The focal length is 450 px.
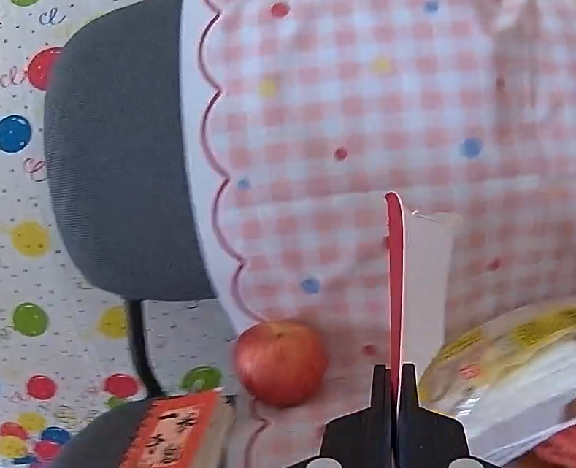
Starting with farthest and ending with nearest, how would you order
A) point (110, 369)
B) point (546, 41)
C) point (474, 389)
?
point (110, 369) > point (546, 41) > point (474, 389)

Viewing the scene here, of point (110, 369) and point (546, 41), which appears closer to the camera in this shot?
point (546, 41)

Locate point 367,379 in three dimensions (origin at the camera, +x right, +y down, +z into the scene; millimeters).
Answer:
(69, 131, 385)

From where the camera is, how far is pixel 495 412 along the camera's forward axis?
26.5 cm

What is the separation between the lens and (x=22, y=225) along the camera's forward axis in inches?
17.59

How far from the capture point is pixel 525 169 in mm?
328

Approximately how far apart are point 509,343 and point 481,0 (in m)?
0.284

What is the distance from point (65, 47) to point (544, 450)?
0.513 meters

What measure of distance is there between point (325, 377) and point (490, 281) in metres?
0.174

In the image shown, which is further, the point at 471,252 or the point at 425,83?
the point at 471,252

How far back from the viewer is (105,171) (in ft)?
1.205

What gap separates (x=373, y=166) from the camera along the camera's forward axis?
33.8cm

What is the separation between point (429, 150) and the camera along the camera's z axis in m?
0.327

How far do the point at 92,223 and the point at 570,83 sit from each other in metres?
0.439

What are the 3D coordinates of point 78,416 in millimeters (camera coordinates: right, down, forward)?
(-307, 241, 547)

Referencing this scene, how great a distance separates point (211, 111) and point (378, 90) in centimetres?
13.3

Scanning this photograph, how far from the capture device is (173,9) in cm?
35.3

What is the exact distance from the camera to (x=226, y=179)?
0.359 metres

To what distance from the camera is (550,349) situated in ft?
0.907

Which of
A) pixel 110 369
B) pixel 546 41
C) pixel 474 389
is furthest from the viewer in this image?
pixel 110 369

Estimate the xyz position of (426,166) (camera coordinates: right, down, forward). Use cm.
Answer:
(10.4, -5.3, 33.0)

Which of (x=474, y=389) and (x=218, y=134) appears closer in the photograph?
(x=474, y=389)

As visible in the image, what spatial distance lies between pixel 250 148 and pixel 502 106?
0.203 m
